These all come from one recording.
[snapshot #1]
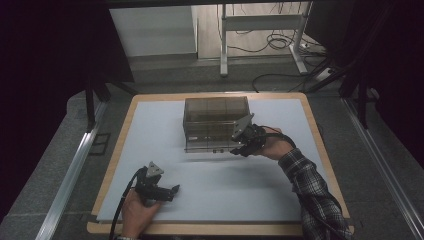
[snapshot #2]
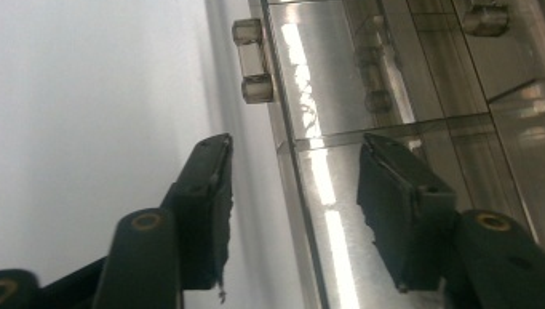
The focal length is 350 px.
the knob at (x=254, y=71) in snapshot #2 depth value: 126 mm
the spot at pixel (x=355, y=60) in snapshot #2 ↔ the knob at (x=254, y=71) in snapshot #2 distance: 89 mm
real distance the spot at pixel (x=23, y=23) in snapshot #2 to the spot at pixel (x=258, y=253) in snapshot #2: 165 mm
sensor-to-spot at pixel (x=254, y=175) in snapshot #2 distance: 174 mm
